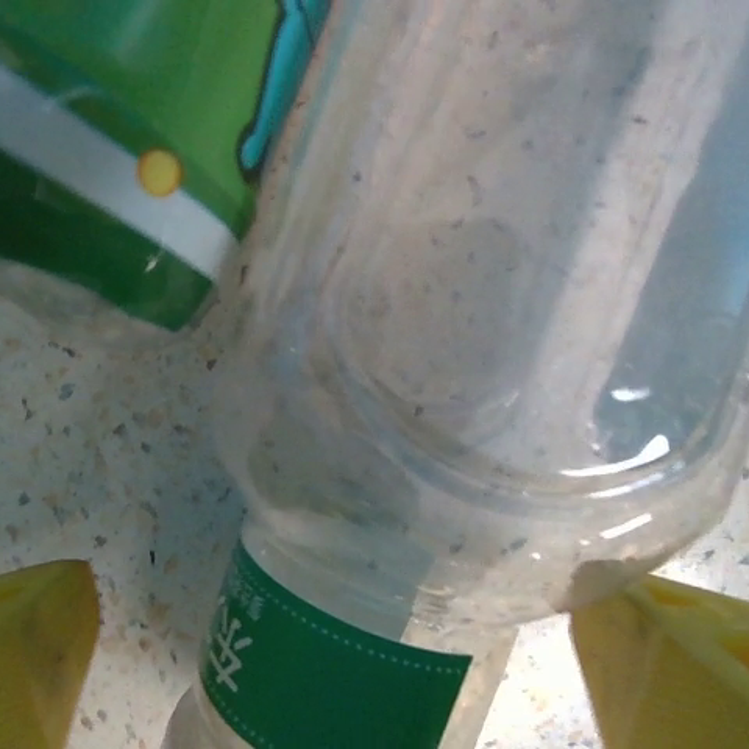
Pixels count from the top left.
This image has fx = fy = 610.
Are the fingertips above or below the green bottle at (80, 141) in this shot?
Below
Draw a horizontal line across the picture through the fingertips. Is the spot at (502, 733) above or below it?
Below
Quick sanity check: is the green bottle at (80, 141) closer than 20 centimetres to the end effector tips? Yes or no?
Yes
